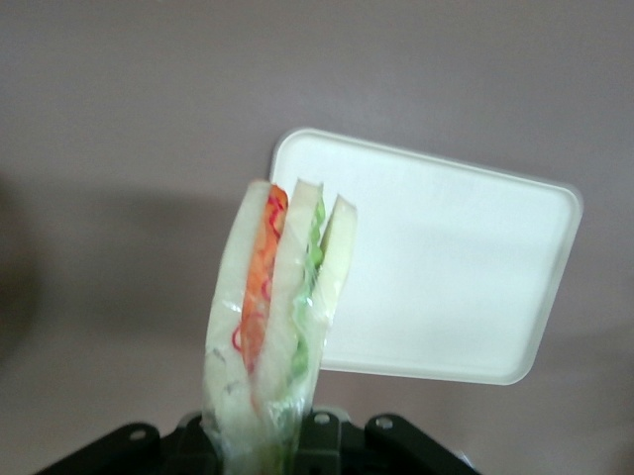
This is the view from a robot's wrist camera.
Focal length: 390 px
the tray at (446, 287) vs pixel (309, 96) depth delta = 73 millimetres
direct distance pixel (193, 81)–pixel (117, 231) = 171 millimetres
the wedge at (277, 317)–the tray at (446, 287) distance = 386 millimetres
